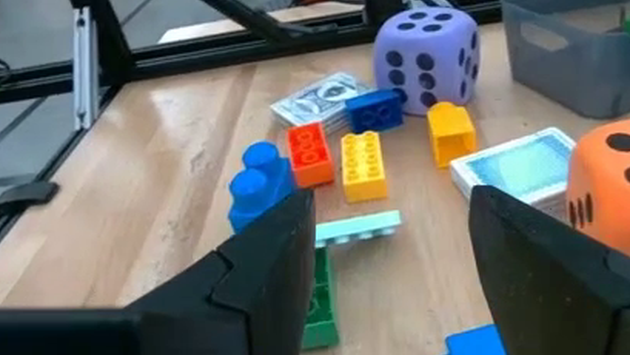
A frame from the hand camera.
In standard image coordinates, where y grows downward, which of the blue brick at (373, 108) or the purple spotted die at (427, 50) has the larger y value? the blue brick
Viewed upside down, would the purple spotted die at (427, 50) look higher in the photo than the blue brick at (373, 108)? no
